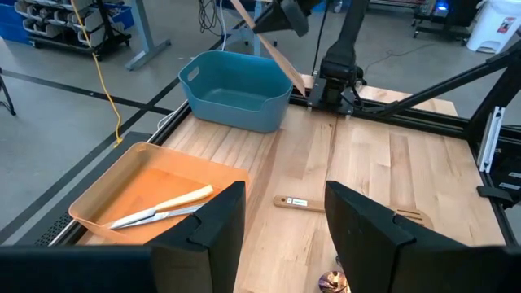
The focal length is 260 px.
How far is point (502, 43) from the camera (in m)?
3.078
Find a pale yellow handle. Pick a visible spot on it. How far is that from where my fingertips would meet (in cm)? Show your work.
Where the fingertips would meet: at (287, 194), depth ≈ 11.0 cm
Pale yellow handle: at (198, 194), depth ≈ 50.9 cm
Forward = object depth − fingertip depth = 50.9 − 11.0 = 39.9 cm
Right of the fingertips ≈ -13.4 cm
Down from the fingertips ≈ 7.0 cm
Straight-line distance = √(forward² + right² + down²) = √(39.9² + (-13.4)² + 7.0²) = 42.7 cm
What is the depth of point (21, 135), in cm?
186.3
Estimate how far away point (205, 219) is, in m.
0.071
